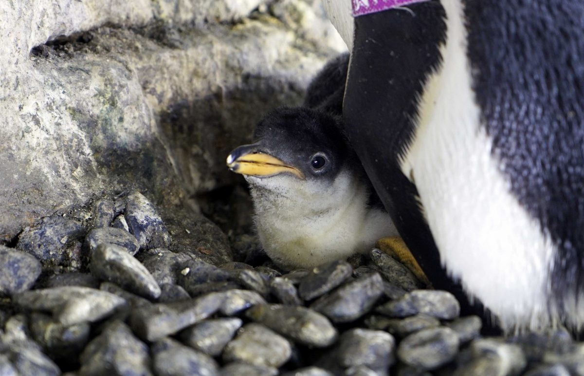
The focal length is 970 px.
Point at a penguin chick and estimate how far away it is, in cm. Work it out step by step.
Pixel: (307, 190)
Endpoints: (266, 115), (345, 256)
Span in the image = sqrt((345 - 266)**2 + (256 - 115)**2) = 162 px
Physical span ~ 9.4 cm
Depth = focal length * physical span / span in the image = 970 * 9.4 / 162 = 56.3 cm
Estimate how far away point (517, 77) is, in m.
0.442
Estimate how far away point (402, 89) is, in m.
0.465
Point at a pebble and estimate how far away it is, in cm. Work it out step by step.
Pixel: (71, 303)
Endpoints: (14, 300), (125, 303)
Span in the image = sqrt((125 - 14)**2 + (303 - 300)**2) = 111 px
Physical span ~ 5.0 cm
Depth = focal length * physical span / span in the image = 970 * 5.0 / 111 = 43.7 cm
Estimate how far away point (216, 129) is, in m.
0.682
